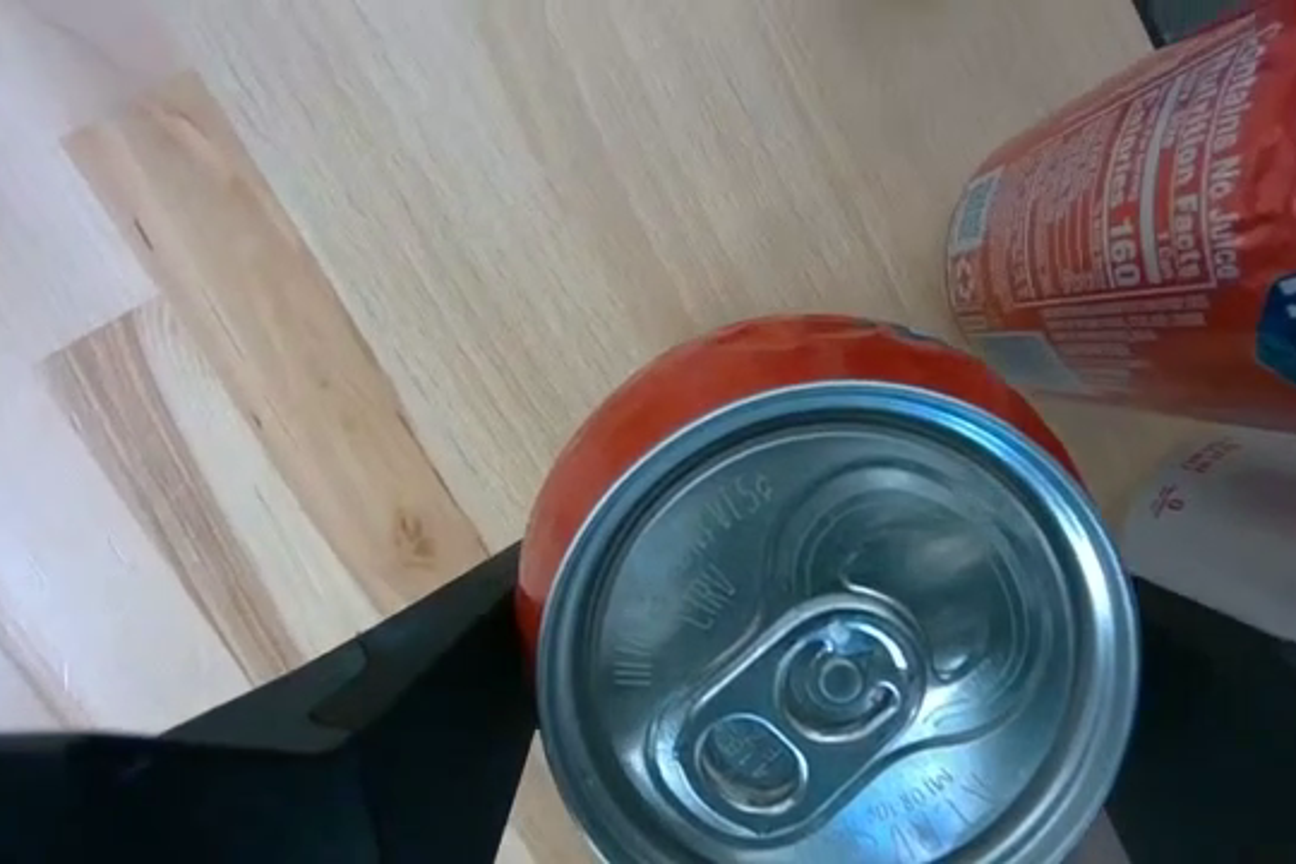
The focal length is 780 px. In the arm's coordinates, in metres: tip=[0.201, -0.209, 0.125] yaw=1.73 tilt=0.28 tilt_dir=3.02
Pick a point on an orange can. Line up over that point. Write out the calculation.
Orange can: at (826, 637)
Going straight down, the gripper lands at: (796, 575)
Gap right in the picture ≈ -0.002 m
Gap up in the picture ≈ 0.001 m
Picture right, in the arm's axes = (cos(yaw), sin(yaw)) = (cos(1.73), sin(1.73)) = (-0.159, 0.987)
Picture up, in the arm's axes = (-sin(yaw), cos(yaw)) = (-0.987, -0.159)
Move = gap right * picture right + gap up * picture up = -0.002 * (-0.159, 0.987) + 0.001 * (-0.987, -0.159) = (-0.001, -0.002) m
Goal = tip + move = (0.201, -0.209) + (-0.001, -0.002) = (0.200, -0.211) m
Distance to move = sqrt((-0.001)^2 + (-0.002)^2) = 0.002 m
Lined up before moving (within 0.02 m)? 0.002 < 0.02, so yes
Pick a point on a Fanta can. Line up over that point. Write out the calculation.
Fanta can: at (1249, 241)
Going straight down, the gripper lands at: (796, 575)
Gap right in the picture ≈ 0.046 m
Gap up in the picture ≈ 0.042 m
Picture right, in the arm's axes = (cos(yaw), sin(yaw)) = (cos(1.73), sin(1.73)) = (-0.159, 0.987)
Picture up, in the arm's axes = (-sin(yaw), cos(yaw)) = (-0.987, -0.159)
Move = gap right * picture right + gap up * picture up = 0.046 * (-0.159, 0.987) + 0.042 * (-0.987, -0.159) = (-0.049, 0.039) m
Goal = tip + move = (0.201, -0.209) + (-0.049, 0.039) = (0.152, -0.170) m
Distance to move = sqrt((-0.049)^2 + 0.039^2) = 0.063 m
Lined up before moving (within 0.02 m)? 0.063 >= 0.02, so no
